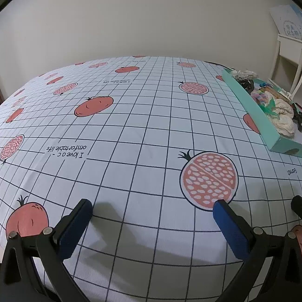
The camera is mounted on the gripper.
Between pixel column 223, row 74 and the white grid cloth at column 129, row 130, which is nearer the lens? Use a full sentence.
Of the white grid cloth at column 129, row 130 and pixel column 223, row 74, the one in front from the camera's view is the white grid cloth at column 129, row 130.

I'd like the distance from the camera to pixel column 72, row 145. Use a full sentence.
The z-distance from the camera to pixel column 72, row 145 is 16.3 centimetres.

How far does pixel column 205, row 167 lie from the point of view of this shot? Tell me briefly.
Pixel column 205, row 167 is at a depth of 13.9 centimetres.

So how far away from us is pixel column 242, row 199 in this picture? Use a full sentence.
Pixel column 242, row 199 lies at roughly 11.3 centimetres from the camera.

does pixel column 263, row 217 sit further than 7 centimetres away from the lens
Yep

